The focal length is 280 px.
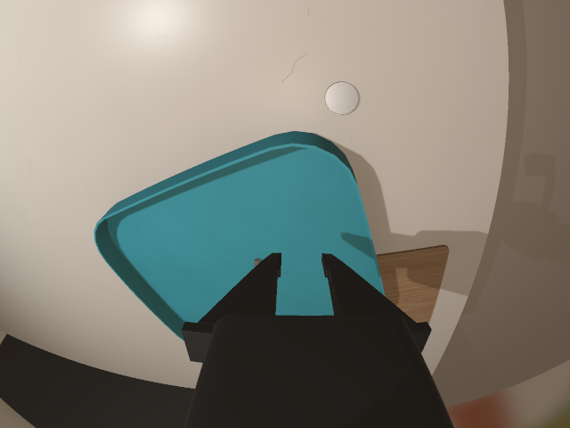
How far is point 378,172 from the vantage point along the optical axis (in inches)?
8.13

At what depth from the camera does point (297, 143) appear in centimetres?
17.0

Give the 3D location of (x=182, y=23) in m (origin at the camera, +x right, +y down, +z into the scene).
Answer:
(-0.071, -0.132, 0.152)

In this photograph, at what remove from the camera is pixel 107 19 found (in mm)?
146

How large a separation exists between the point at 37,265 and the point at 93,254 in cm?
18.3

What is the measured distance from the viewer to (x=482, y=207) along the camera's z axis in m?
0.214

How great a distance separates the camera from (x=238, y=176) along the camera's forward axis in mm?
212

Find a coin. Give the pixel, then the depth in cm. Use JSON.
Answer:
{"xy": [341, 97], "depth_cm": 17.5}

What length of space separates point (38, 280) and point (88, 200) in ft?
1.000

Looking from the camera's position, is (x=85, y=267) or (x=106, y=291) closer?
(x=85, y=267)

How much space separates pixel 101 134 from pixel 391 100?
0.787ft

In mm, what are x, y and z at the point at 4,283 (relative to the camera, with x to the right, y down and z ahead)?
(-686, 168, 411)

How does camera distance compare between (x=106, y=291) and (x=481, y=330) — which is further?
(x=481, y=330)

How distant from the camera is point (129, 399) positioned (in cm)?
61.9

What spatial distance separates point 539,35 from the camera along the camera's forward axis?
64.6 centimetres

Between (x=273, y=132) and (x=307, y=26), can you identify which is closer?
(x=307, y=26)

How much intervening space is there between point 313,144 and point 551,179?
1.669 metres

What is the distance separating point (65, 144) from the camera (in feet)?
0.682

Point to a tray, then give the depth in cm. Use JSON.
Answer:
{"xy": [240, 226], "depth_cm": 23.9}
